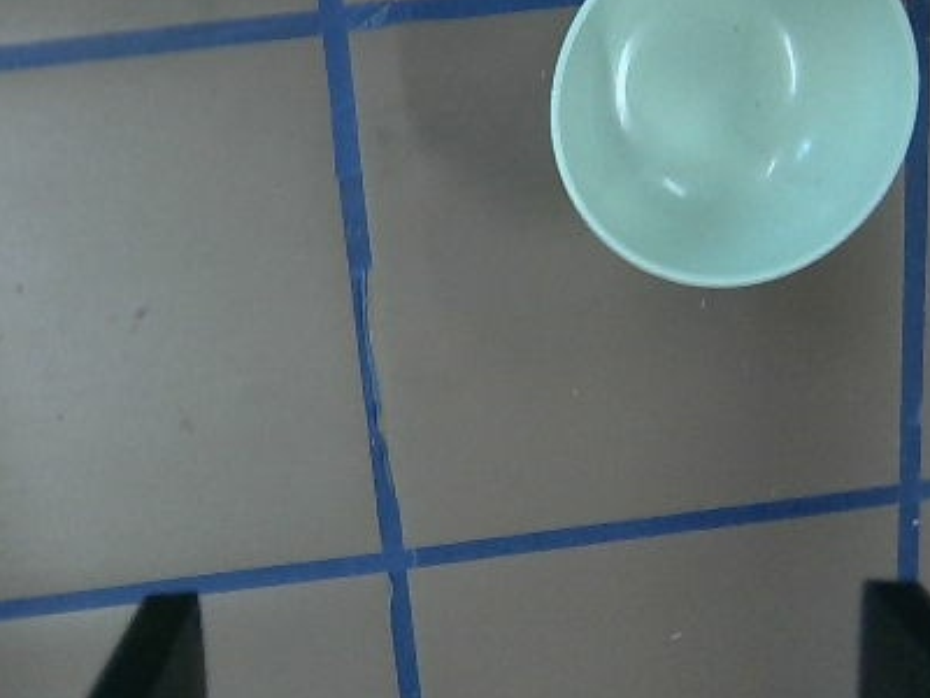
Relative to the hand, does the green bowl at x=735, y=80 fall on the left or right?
right
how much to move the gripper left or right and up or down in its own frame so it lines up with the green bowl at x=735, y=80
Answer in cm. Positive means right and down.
(10.6, -8.2)
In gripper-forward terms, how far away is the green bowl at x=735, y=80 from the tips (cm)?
29.3
